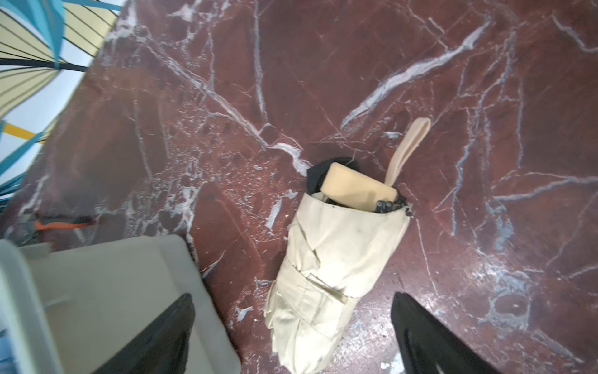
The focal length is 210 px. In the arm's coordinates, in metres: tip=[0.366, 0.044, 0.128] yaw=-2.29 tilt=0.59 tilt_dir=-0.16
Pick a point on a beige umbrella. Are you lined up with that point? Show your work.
Beige umbrella: pixel (330, 269)
Where the gripper would land: (323, 261)
Offset right in the image ≈ 0.005 m
Offset up in the image ≈ -0.005 m
Image right, in the arm's axes = (cos(yaw), sin(yaw)) = (cos(-2.29), sin(-2.29)) = (-0.659, -0.752)
Image up, in the arm's axes = (-sin(yaw), cos(yaw)) = (0.752, -0.659)
Move = offset right * image right + offset up * image up = 0.005 * (-0.659, -0.752) + (-0.005) * (0.752, -0.659) = (-0.007, 0.000) m
Goal = tip + move = (0.366, 0.044) + (-0.007, 0.000) = (0.359, 0.044) m
Length of the move = sqrt((-0.007)^2 + 0.000^2) = 0.007 m
Lined up (within 0.02 m)? 0.007 < 0.02, so yes
